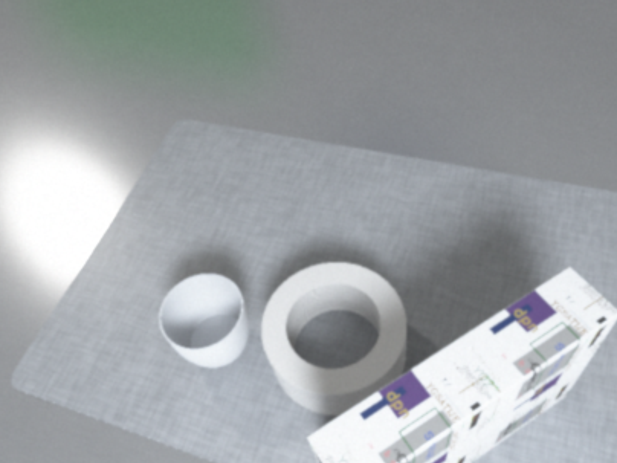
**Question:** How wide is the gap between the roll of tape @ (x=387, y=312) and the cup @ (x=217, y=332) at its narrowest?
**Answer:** 0.014 metres

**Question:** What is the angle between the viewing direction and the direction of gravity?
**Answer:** 36°

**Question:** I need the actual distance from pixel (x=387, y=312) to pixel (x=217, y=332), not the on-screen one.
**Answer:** 0.156 metres

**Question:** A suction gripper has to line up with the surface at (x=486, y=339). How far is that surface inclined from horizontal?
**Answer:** 0°

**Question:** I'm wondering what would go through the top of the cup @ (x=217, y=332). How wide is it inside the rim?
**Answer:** 0.067 metres

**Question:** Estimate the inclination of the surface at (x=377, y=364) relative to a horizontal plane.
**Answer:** 1°

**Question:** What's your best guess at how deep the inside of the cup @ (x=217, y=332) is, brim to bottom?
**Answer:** 0.055 metres

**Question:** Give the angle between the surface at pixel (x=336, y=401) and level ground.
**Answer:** 89°

